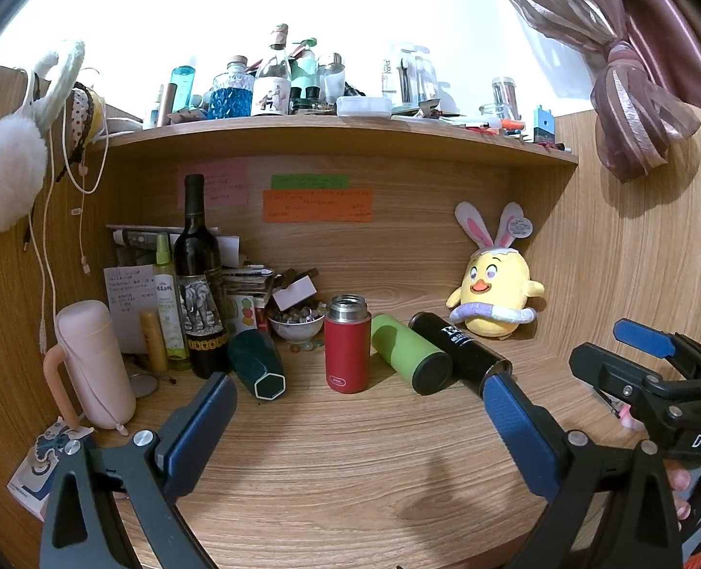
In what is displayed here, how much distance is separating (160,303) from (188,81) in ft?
1.193

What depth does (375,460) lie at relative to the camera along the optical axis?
0.889ft

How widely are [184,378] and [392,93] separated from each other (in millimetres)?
611

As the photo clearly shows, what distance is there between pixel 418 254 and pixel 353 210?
0.538ft

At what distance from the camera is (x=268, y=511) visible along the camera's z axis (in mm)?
201

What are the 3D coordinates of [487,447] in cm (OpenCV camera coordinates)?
(15.4, 18.5, 27.3)

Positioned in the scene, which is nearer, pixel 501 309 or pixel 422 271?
pixel 501 309

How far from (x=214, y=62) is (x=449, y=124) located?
0.503 m

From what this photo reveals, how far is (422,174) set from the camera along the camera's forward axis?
56.5 cm

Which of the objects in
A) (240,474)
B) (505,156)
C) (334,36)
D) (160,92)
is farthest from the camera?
(334,36)

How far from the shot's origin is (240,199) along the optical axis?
527mm

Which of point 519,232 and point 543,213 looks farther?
point 519,232

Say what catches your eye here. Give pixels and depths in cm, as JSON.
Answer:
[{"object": "black cup", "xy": [460, 353], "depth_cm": 39.2}, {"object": "dark teal cup", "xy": [255, 362], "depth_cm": 36.2}, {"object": "wooden desk", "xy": [350, 466], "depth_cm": 26.3}, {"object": "cluttered shelf", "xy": [336, 133], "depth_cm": 35.4}, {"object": "wine bottle", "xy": [198, 287], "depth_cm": 36.4}, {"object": "yellow chick plush", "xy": [494, 292], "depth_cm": 50.0}]

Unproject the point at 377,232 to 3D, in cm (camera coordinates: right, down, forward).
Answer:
(5.4, -10.3, 58.6)

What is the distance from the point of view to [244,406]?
0.352 metres

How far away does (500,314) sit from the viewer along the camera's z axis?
0.471 m

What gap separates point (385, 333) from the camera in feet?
1.509

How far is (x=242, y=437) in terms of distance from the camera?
0.969 ft
